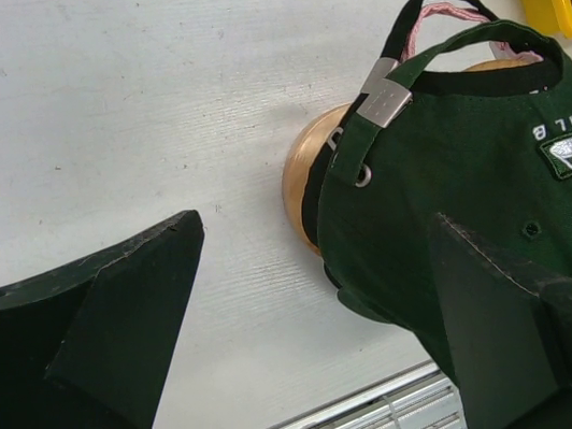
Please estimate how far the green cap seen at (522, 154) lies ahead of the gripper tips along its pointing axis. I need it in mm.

31 mm

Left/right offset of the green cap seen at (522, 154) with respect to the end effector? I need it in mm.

right 82 mm

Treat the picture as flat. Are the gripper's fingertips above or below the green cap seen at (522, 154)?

below

